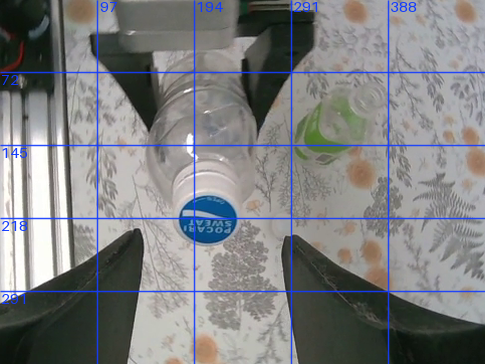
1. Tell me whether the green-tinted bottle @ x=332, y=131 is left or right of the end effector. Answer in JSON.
{"estimate": "right"}
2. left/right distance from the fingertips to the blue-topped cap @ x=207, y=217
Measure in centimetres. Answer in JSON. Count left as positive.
{"left_cm": 0.2}
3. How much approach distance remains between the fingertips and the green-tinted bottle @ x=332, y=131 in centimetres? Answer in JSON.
{"estimate_cm": 24.5}
